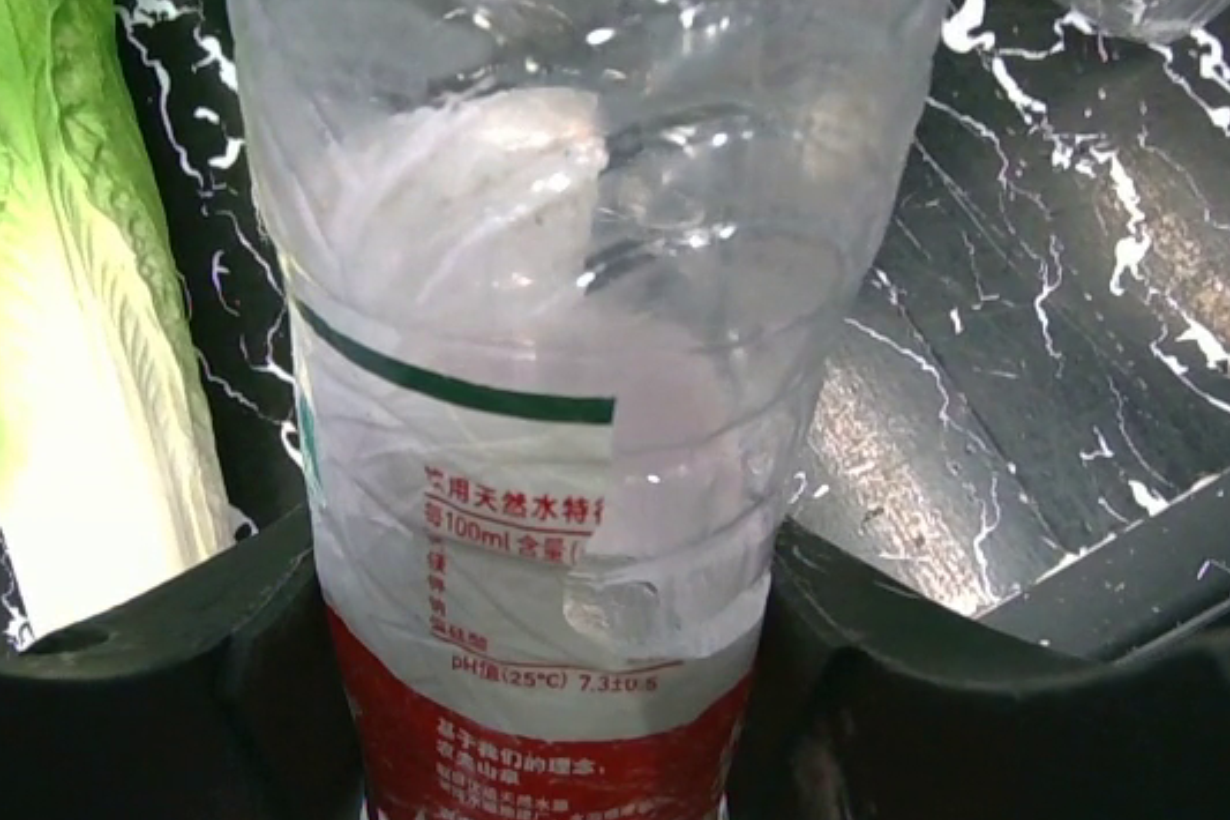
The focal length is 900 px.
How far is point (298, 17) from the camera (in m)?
0.060
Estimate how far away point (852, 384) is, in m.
0.325
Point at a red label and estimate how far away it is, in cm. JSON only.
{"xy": [485, 814], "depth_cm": 8.5}
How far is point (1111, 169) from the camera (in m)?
0.316
